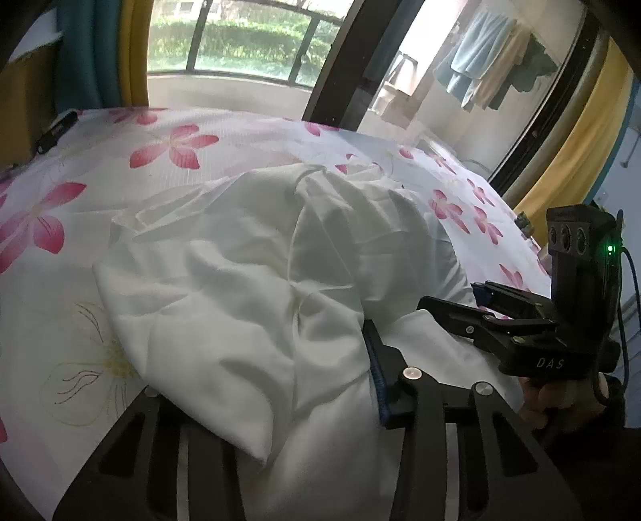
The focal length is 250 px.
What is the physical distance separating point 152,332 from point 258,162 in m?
0.20

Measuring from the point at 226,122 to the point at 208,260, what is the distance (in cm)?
25.2

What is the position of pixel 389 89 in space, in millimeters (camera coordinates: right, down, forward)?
(580, -1404, 1579)

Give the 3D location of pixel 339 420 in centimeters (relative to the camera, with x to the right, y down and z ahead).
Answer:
(0.8, 5.6, 7.5)

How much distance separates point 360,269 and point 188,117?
297mm

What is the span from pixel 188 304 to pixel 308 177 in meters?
0.09

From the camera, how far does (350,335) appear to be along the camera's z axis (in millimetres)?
98

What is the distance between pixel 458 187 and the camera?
1.409 feet

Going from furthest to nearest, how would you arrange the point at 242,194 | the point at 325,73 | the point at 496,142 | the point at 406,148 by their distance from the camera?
1. the point at 496,142
2. the point at 406,148
3. the point at 325,73
4. the point at 242,194

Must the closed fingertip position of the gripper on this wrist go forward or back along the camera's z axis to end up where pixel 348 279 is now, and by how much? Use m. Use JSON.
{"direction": "back", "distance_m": 0.019}

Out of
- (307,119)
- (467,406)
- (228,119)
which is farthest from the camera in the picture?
(307,119)

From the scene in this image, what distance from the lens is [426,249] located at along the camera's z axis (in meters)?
0.14

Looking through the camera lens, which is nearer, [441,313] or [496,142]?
[441,313]

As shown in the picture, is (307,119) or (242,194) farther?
(307,119)

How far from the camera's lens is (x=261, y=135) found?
0.27m

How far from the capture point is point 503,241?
0.36 m

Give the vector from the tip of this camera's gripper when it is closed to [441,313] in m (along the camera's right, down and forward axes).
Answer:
(0.075, -0.005, 0.002)

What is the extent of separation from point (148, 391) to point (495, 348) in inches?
6.31

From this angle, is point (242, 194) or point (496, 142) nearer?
point (242, 194)

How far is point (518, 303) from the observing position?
149mm

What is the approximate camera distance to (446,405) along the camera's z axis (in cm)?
6.5

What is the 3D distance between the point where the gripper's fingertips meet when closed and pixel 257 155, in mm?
193

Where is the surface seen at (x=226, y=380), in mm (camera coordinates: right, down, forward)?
(-29, 37, 68)

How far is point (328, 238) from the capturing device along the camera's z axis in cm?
11.1

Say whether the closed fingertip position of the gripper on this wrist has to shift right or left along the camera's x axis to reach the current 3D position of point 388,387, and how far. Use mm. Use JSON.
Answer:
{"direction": "right", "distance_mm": 25}

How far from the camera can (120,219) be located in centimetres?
12.0

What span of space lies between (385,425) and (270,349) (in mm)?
48
